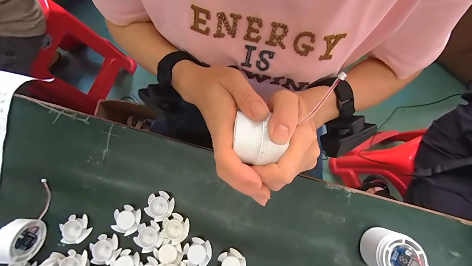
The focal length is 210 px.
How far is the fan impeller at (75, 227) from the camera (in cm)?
31.6
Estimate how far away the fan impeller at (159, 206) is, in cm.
31.9
